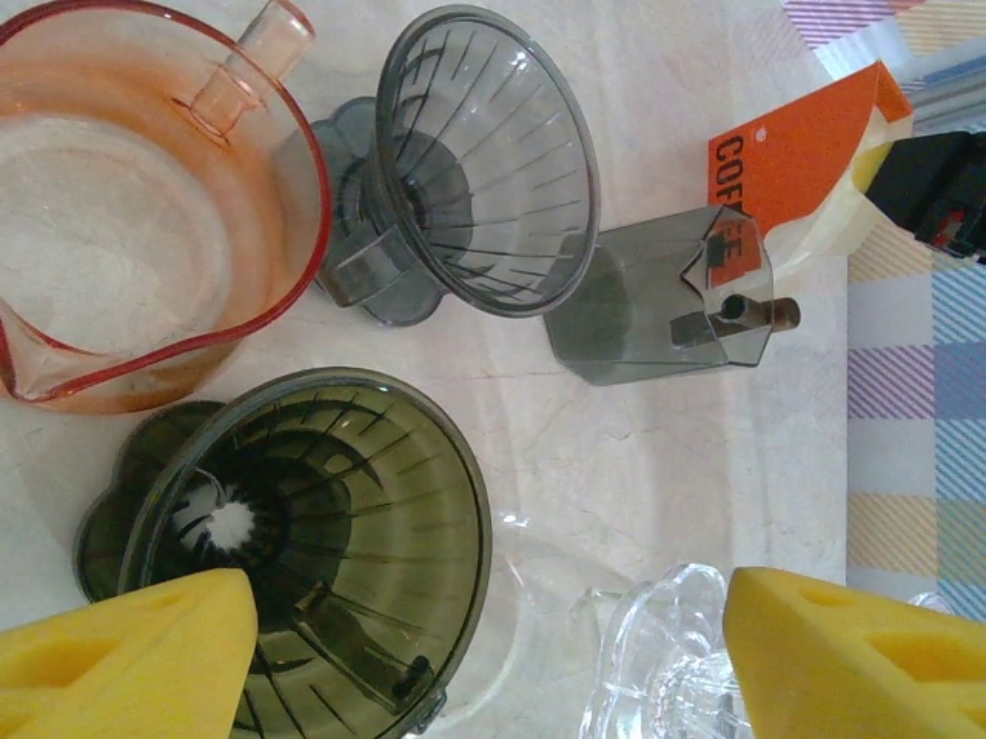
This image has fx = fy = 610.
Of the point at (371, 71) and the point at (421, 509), the point at (371, 71) is lower.
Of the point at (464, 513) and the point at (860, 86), the point at (860, 86) is higher.
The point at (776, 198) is fifty-nine millimetres above the tabletop.
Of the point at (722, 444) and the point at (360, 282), the point at (722, 444) is lower.
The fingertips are one hundred fifty-six millimetres off the tabletop.
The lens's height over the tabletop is two hundred twenty-five millimetres.
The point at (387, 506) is fifty-two millimetres above the tabletop.
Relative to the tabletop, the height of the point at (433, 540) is sixty-seven millimetres.
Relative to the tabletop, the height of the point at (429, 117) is forty-five millimetres.
